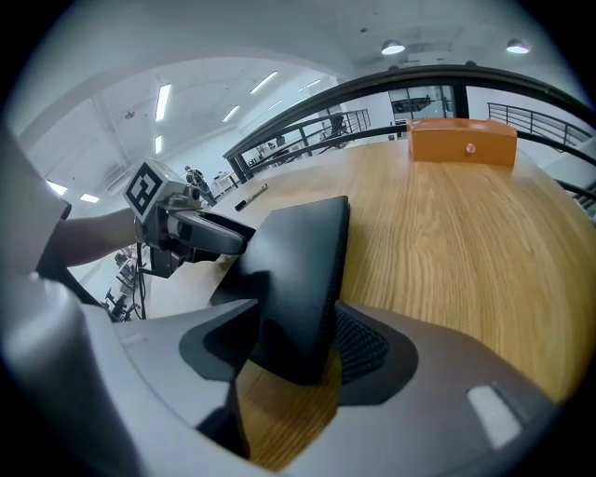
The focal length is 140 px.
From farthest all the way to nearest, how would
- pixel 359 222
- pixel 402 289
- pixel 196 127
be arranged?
pixel 196 127 → pixel 359 222 → pixel 402 289

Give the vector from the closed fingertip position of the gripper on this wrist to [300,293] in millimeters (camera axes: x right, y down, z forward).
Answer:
(8, -4, 0)

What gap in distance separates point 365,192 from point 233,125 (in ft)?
24.615

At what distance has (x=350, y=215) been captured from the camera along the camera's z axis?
190mm

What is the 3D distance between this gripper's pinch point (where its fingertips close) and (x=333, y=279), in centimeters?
3.9

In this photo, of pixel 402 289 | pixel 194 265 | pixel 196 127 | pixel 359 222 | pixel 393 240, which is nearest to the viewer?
pixel 402 289

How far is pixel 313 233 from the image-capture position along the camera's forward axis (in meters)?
0.140

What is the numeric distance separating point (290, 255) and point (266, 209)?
0.225 m

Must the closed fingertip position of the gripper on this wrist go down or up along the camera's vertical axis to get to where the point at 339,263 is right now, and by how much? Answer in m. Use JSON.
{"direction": "up", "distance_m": 0.025}

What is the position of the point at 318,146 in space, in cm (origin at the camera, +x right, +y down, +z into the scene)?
(11.1, -47.3, 70.1)

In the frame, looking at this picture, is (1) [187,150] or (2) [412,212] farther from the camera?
(1) [187,150]

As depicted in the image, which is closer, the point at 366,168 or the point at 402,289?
the point at 402,289

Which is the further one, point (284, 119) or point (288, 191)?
point (284, 119)

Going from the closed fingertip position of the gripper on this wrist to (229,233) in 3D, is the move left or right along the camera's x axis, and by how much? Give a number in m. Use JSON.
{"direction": "left", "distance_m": 0.072}

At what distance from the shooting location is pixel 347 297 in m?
0.110

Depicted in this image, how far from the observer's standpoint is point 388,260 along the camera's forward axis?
11.8cm

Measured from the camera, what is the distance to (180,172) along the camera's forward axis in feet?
14.104

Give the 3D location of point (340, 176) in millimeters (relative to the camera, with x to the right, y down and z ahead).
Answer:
(97, -131, 308)

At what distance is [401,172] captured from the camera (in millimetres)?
221

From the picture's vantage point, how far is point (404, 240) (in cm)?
12.5

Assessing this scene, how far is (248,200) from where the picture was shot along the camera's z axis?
0.443m

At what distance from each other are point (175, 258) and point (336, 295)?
0.210m

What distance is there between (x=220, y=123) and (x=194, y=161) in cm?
201.1

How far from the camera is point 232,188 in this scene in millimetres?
6020

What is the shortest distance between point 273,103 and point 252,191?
18.499 feet

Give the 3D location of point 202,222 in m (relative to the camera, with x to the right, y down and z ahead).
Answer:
(-0.112, -0.012, 0.146)

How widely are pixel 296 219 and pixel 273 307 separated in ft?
0.323
